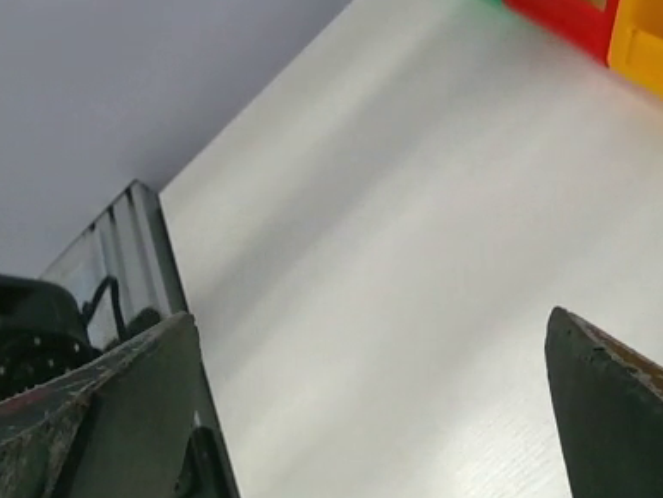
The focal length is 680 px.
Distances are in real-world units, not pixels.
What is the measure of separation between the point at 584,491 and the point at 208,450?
1.331 feet

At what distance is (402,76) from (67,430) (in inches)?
19.90

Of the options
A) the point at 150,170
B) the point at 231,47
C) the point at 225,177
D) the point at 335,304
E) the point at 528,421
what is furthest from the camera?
the point at 150,170

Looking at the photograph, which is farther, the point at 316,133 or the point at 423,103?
the point at 316,133

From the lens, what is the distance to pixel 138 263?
2.224 ft

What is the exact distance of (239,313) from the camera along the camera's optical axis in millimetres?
544

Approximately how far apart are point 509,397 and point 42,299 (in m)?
0.324

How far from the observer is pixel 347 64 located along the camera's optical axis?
0.618m

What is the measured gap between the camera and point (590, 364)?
4.57 inches

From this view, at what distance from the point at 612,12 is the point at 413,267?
19.8 centimetres

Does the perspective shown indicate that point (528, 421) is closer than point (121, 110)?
Yes

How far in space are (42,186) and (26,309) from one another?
1.055ft

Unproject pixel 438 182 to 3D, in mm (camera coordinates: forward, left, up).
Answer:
(470, -76, 47)

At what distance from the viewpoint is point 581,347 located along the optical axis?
0.402 ft

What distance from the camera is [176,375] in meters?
0.133

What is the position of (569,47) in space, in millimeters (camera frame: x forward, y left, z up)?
(450, -165, 140)

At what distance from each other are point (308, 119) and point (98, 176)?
0.913 feet

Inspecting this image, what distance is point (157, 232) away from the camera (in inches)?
27.21

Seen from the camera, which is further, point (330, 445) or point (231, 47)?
point (231, 47)

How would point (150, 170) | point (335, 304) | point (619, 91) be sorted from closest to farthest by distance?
1. point (619, 91)
2. point (335, 304)
3. point (150, 170)

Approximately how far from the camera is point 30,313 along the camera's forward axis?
1.520 ft

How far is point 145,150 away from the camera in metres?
0.761

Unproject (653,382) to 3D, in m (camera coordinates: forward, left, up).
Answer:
(0.099, -0.049, -0.020)
